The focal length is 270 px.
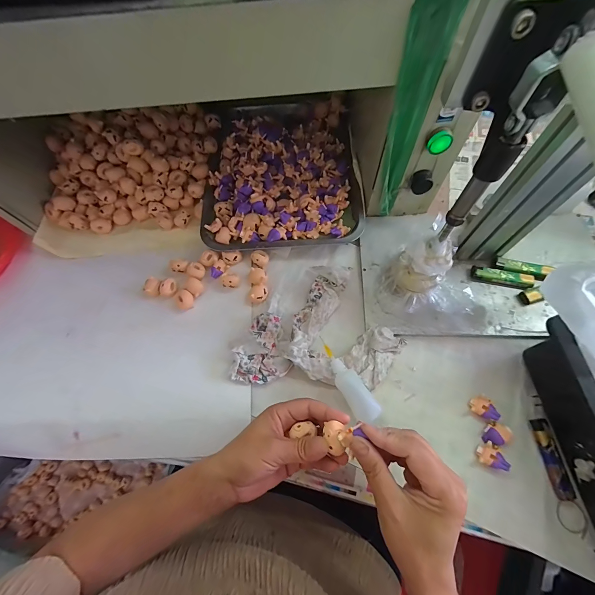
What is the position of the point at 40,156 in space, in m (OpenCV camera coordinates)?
(-0.377, -0.208, 0.404)

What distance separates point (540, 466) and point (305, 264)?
1.260 ft

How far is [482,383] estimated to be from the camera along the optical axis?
14.12 inches

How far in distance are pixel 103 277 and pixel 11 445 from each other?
0.859 ft

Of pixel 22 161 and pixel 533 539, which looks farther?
pixel 22 161

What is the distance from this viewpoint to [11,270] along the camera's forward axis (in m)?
0.46

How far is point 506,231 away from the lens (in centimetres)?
36.0

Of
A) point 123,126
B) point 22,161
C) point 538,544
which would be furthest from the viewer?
point 123,126

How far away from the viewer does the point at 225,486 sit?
270mm

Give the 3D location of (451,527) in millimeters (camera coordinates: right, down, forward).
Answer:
(117, 175, 209)

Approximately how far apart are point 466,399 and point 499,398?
4.2 centimetres

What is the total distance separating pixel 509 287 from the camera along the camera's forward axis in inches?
15.62

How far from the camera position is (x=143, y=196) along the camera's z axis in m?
0.46

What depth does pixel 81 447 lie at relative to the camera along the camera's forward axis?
0.36 m

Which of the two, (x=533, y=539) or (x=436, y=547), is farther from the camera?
(x=533, y=539)

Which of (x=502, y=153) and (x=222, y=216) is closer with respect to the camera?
(x=502, y=153)

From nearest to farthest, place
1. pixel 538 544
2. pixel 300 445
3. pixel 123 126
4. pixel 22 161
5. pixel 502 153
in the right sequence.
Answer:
pixel 502 153 < pixel 300 445 < pixel 538 544 < pixel 22 161 < pixel 123 126

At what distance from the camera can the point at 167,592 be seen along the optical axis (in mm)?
279

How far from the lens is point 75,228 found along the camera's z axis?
0.47 m

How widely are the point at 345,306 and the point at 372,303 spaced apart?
0.129ft

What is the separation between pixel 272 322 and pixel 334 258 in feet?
0.47

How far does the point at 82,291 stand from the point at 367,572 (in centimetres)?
58.4

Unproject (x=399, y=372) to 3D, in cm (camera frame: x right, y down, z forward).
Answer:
(13.8, 10.2, 37.2)
